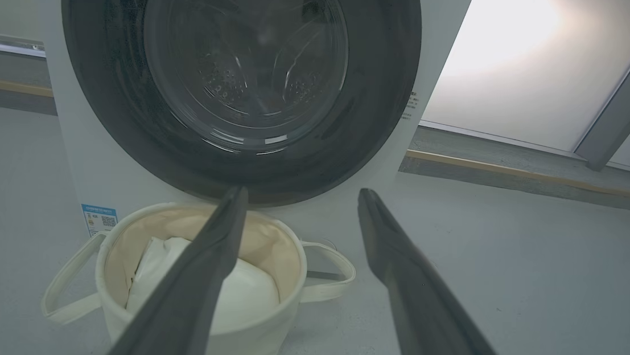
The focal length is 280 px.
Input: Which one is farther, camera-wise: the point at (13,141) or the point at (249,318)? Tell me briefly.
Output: Probably the point at (13,141).
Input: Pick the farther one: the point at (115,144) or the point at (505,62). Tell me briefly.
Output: The point at (505,62) is the farther one.
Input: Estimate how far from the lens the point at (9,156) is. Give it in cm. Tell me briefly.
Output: About 82.4 cm.
